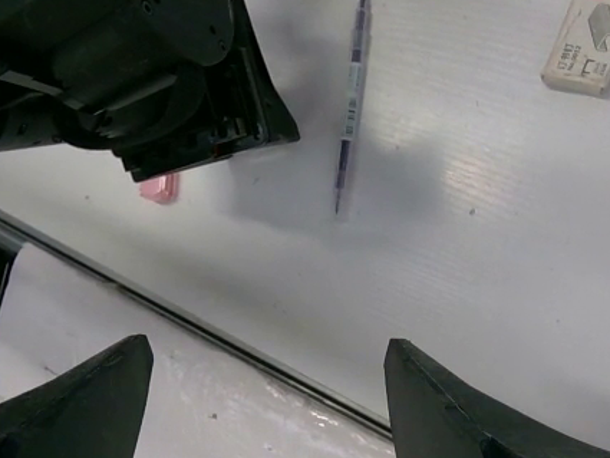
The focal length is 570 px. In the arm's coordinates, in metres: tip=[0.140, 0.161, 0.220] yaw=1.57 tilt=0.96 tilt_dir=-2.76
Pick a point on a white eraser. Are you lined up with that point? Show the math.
White eraser: at (596, 32)
Going straight down, the gripper lands at: (448, 309)
Offset right in the picture ≈ 0.078 m
Offset up in the picture ≈ 0.143 m
Picture right, in the arm's axes = (cos(yaw), sin(yaw)) = (cos(1.57), sin(1.57)) = (0.001, 1.000)
Picture up, in the arm's axes = (-sin(yaw), cos(yaw)) = (-1.000, 0.001)
Move = offset right × picture right + offset up × picture up = 0.078 × (0.001, 1.000) + 0.143 × (-1.000, 0.001) = (-0.143, 0.078) m
Target = tip + move = (0.140, 0.161) + (-0.143, 0.078) = (-0.003, 0.239) m
Length of the move = √((-0.143)² + 0.078²) = 0.163 m
Lined up (within 0.02 m)? 0.163 ≥ 0.02, so no
